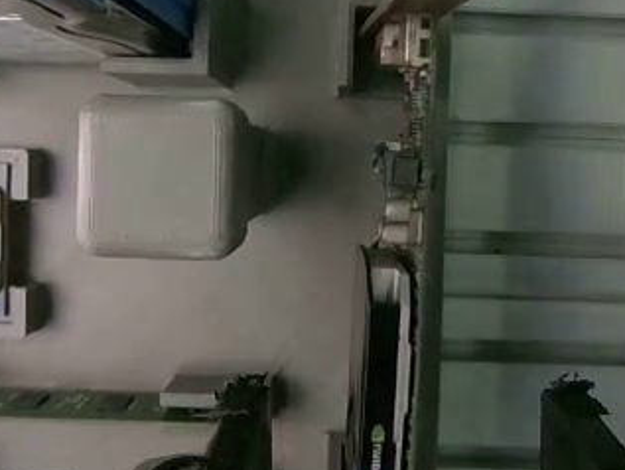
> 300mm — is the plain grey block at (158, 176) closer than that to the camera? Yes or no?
Yes
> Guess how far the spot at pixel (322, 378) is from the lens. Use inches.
About 11.2in from the camera.
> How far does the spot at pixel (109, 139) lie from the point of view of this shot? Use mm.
Somewhere near 137mm.
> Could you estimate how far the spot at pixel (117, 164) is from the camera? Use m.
The camera is 0.138m from the spot at pixel (117, 164).
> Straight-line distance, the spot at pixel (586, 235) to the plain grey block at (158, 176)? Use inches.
approx 7.5in
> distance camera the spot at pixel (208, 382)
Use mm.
Maybe 275mm.
